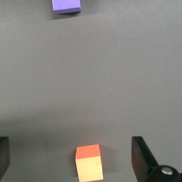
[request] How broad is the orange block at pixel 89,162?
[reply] About 6.3 cm
